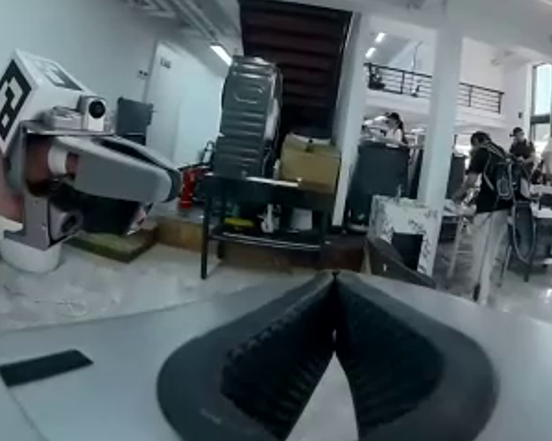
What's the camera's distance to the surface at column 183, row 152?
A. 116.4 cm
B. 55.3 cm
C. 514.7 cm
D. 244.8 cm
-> C
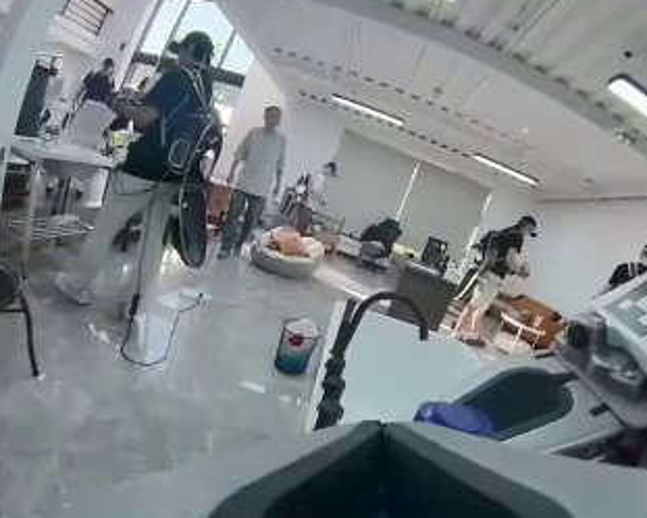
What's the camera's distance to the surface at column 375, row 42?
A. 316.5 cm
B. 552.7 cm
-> A
